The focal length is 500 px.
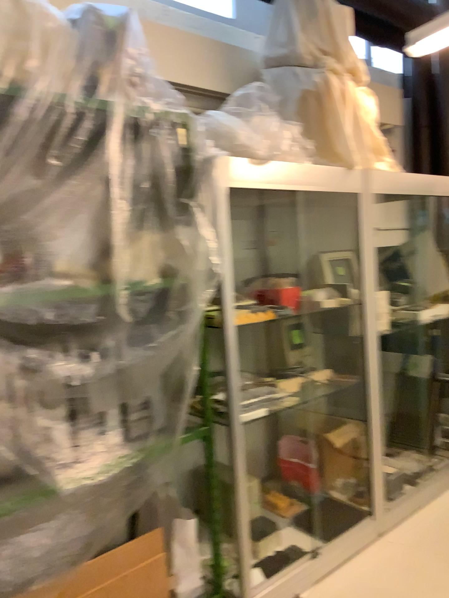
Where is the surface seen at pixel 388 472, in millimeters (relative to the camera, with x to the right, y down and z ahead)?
(1042, 1137, 3156)

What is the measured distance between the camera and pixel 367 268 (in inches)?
112

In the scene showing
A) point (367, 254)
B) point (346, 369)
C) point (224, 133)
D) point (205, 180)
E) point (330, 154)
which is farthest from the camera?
point (346, 369)

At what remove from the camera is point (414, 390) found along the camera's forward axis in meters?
3.57

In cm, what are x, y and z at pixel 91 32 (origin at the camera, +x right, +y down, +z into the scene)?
(-49, -96, 183)

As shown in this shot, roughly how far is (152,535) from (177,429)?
414mm

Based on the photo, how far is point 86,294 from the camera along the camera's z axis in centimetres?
169

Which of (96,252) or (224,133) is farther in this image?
(224,133)

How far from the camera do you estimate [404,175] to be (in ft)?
8.89

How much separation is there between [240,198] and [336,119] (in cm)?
69

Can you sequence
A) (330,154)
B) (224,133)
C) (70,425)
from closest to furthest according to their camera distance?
(70,425)
(224,133)
(330,154)

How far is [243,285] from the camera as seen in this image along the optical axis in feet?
9.47

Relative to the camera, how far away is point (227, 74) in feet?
9.66

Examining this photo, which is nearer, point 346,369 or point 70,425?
point 70,425

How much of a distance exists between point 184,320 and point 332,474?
156cm

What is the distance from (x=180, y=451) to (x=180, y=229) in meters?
1.01

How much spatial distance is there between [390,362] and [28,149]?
2926 millimetres

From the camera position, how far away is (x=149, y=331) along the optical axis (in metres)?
1.84

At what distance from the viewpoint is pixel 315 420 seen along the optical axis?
3.34m

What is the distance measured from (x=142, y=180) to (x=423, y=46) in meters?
2.47

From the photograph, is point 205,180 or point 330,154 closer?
point 205,180

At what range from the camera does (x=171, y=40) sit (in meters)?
2.56

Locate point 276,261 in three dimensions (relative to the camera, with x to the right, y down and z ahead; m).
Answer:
(0.36, -0.21, 3.44)
